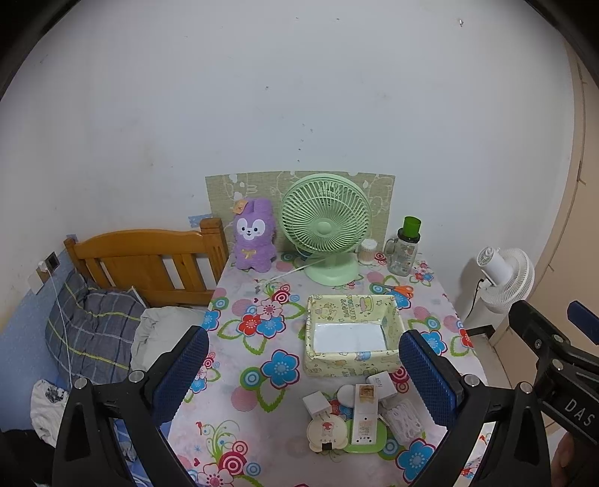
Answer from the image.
### Would you need to subtract from the wooden headboard at [131, 256]'s x-coordinate to reach the centre's x?
No

### To grab the wooden headboard at [131, 256], should the gripper move toward the left or right side of the image?
Left

